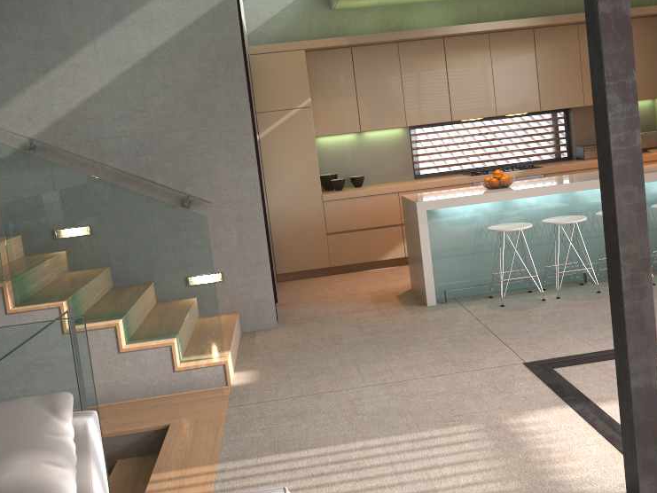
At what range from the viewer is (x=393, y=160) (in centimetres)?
917

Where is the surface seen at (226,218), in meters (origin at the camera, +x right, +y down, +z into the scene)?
(-0.83, -0.23, 6.48)

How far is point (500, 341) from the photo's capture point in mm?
5406

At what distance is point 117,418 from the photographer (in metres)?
4.88

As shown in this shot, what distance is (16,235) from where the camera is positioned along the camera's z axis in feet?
16.7

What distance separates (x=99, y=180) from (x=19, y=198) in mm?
508

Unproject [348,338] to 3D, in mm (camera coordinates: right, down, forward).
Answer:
(158, 695, 6009)

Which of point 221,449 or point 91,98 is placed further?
point 91,98

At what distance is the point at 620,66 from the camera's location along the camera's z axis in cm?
276

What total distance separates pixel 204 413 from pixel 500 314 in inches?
100

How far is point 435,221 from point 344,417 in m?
2.78

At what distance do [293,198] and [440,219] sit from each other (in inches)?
88.2

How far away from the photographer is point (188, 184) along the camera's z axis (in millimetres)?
6424

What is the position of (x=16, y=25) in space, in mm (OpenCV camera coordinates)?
(-2435, -1731, 6170)

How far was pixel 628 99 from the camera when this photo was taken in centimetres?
278

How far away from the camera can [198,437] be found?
14.4 feet

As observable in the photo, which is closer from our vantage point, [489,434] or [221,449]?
[489,434]

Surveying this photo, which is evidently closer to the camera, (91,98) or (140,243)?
(140,243)

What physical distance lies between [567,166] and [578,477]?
590 centimetres

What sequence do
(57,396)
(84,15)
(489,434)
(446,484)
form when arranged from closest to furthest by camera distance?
(57,396), (446,484), (489,434), (84,15)

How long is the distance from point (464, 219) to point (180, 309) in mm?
2736

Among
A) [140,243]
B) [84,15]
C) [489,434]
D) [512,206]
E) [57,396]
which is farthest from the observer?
[512,206]

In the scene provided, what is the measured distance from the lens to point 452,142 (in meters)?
9.34
